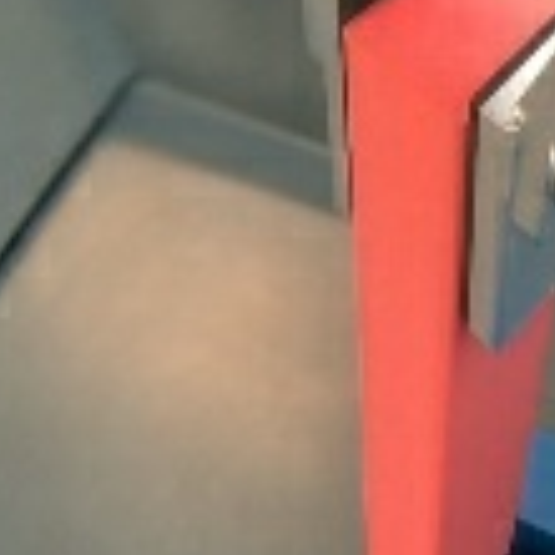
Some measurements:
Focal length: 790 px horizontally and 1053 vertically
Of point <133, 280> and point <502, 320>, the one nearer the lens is point <502, 320>.
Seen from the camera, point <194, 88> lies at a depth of 0.492m.
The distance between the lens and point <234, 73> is 0.470m.
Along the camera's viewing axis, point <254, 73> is 0.463m out.
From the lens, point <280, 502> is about 0.350m away.
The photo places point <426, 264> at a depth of 0.135m.
